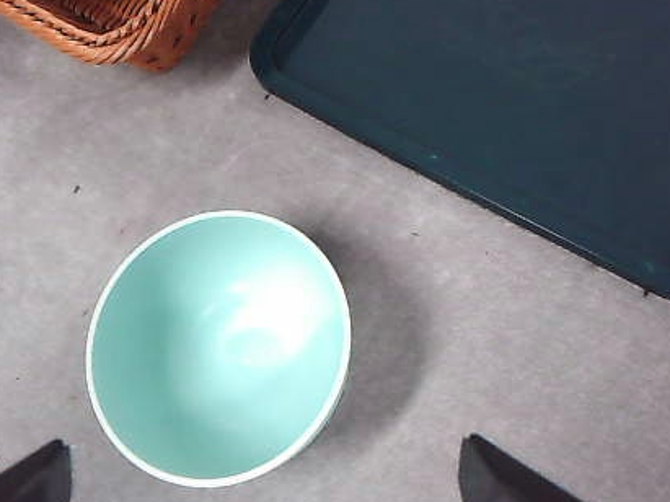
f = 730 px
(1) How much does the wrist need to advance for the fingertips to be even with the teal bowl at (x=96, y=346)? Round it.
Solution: About 20 cm
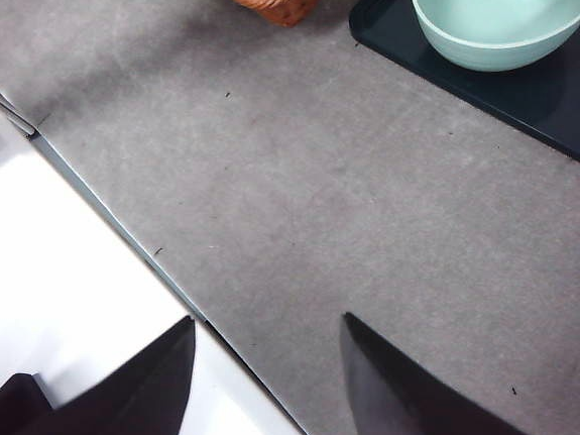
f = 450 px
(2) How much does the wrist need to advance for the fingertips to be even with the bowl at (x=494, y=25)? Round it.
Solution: About 29 cm
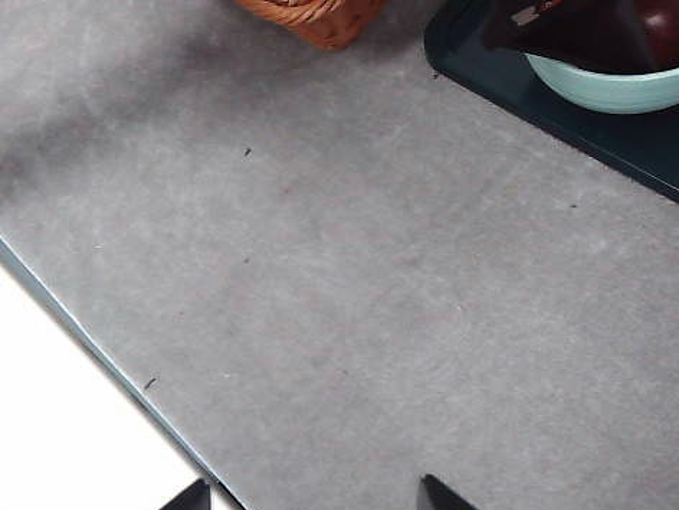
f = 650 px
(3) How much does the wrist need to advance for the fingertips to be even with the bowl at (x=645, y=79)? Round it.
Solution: About 20 cm
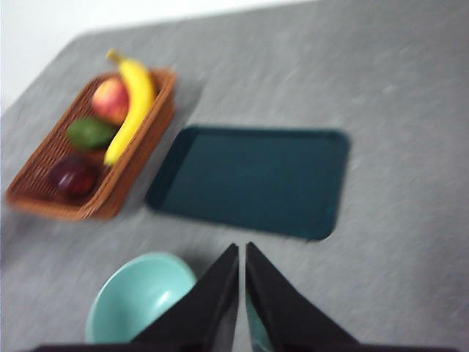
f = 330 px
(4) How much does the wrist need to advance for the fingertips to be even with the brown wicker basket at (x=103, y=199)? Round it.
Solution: About 29 cm
